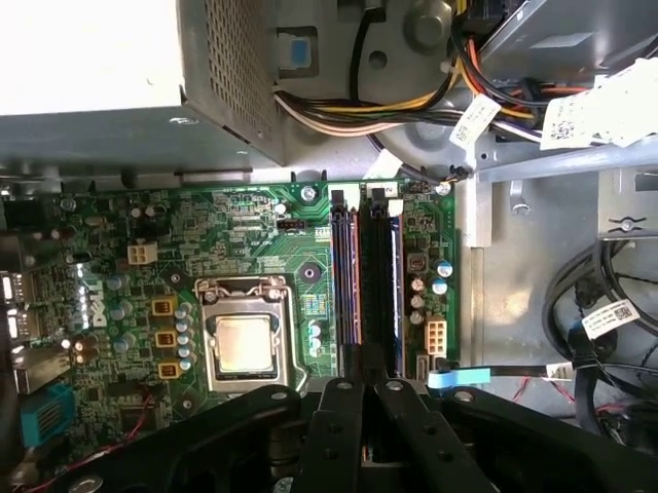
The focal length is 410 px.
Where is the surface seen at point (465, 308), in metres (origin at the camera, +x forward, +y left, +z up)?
(0.238, -0.079, -0.034)

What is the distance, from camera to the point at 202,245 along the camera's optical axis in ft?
0.736

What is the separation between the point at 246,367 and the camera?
0.228m

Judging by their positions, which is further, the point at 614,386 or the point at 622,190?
the point at 614,386

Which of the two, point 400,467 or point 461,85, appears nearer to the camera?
point 400,467

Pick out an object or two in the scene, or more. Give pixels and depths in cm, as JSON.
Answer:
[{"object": "ram", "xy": [382, 278], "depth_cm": 20.8}, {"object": "board", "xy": [248, 220], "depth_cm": 22.2}]

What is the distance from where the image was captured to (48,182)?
0.726ft

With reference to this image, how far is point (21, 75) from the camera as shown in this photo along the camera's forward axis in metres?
0.076

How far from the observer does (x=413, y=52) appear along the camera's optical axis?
0.220 m

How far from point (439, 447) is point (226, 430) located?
4.7 cm

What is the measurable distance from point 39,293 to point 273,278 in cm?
13.5

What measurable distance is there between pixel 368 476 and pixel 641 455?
5.5 centimetres

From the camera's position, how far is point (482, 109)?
0.186 m

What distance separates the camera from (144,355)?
0.233 metres

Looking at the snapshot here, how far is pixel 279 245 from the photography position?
0.734ft

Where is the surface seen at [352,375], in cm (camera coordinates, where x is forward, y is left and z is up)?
(13.2, -0.7, -4.0)

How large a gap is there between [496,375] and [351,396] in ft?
0.458

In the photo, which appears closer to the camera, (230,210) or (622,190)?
(622,190)
